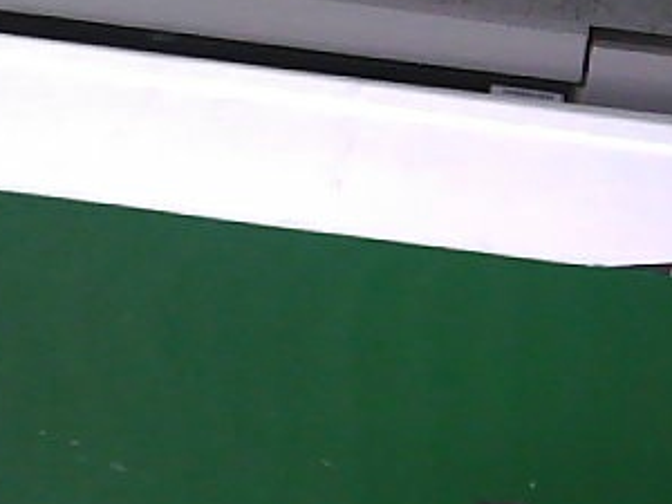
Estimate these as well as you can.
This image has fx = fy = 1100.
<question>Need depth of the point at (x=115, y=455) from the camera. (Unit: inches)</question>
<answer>Its depth is about 13.5 inches.</answer>
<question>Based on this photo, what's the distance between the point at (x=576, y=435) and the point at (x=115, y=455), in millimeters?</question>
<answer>It comes to 142 millimeters.</answer>
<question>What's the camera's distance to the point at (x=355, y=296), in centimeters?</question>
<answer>The depth is 38.6 centimeters.</answer>
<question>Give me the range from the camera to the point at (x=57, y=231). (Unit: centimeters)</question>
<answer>Approximately 41.2 centimeters.</answer>
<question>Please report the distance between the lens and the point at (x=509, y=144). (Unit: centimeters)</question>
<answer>The depth is 54.8 centimeters.</answer>
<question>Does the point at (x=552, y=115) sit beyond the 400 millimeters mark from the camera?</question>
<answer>Yep</answer>
